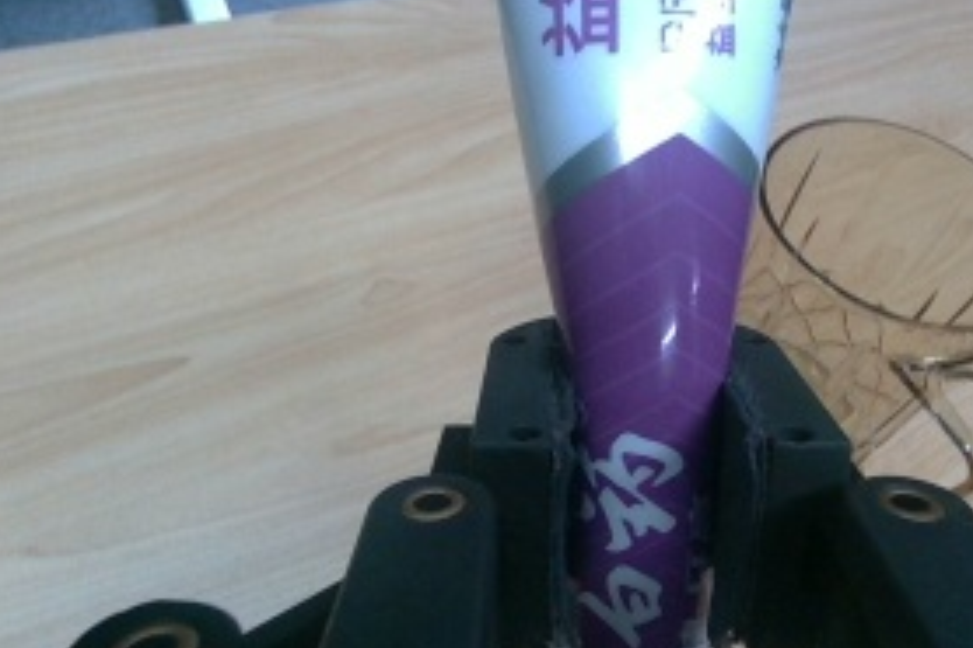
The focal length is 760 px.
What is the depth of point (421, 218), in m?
0.316
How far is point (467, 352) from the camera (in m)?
0.281
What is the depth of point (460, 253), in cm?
30.8
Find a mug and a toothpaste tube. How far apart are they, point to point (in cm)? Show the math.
Mug: at (894, 271), depth ≈ 25.0 cm
Toothpaste tube: at (645, 19), depth ≈ 7.6 cm
Gap across the image ≈ 10.3 cm
Depth gap = 25.0 - 7.6 = 17.4 cm
Distance = √(gap across the image² + depth gap²) = √(10.3² + 17.4²) = 20.2 cm
